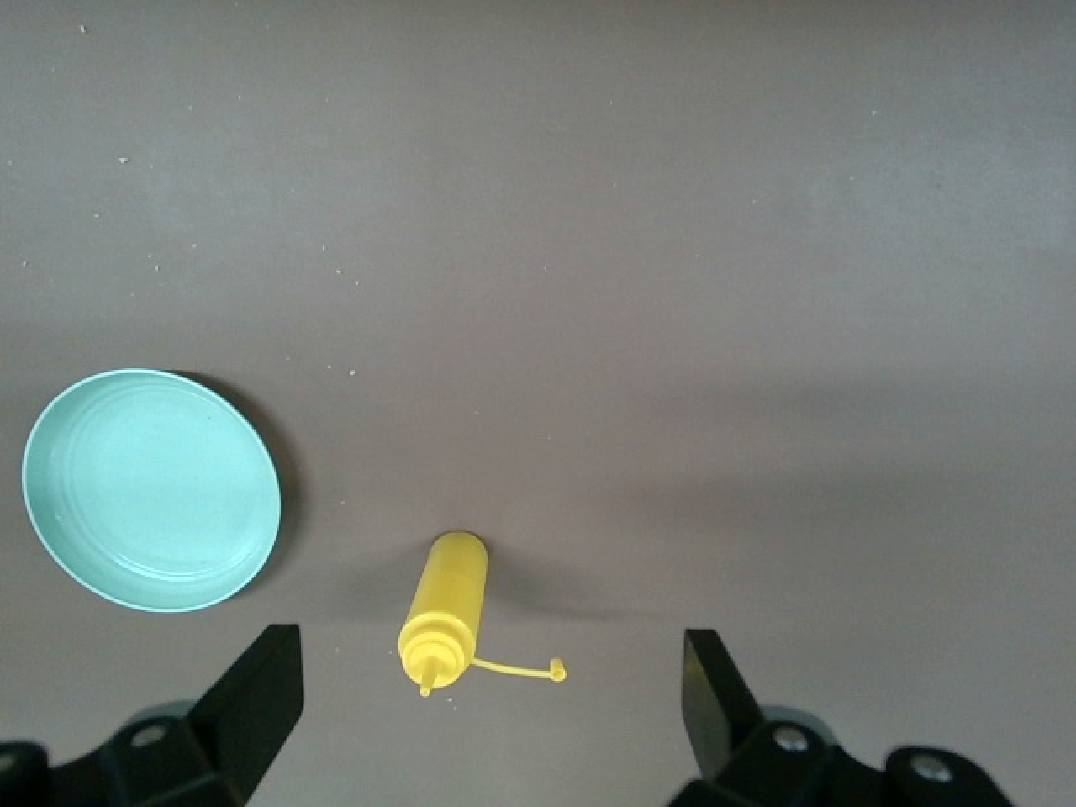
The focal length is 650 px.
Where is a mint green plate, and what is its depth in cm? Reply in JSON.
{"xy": [152, 488], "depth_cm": 52.1}
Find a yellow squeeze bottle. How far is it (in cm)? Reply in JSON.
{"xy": [439, 638], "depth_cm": 37.1}
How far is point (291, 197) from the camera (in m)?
0.478
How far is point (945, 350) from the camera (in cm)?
50.1
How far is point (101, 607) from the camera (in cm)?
54.9
